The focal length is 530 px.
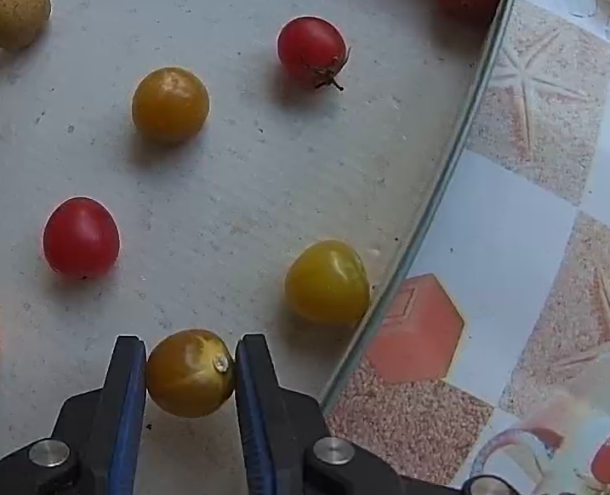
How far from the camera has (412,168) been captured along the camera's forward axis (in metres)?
0.150

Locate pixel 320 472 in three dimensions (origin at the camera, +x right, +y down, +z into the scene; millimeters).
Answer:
(4, 35, 77)

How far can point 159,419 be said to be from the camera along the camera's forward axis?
143mm

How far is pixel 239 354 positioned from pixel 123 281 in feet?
0.178

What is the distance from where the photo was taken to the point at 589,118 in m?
0.151

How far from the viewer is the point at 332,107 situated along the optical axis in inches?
6.03

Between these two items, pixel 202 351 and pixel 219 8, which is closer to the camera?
pixel 202 351

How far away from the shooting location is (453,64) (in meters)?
0.154

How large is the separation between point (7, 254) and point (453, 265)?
14.1 centimetres

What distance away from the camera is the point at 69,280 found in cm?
14.9

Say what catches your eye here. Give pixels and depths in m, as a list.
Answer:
- yellow cherry tomato [190, 373]: 0.113 m

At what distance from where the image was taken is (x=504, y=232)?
0.148 meters

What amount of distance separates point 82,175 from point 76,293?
0.125 feet

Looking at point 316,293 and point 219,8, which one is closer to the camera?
point 316,293

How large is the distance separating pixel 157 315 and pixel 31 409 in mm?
54

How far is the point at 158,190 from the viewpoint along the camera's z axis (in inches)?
5.98

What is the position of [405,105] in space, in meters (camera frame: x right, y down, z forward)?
(0.032, -0.042, 0.153)
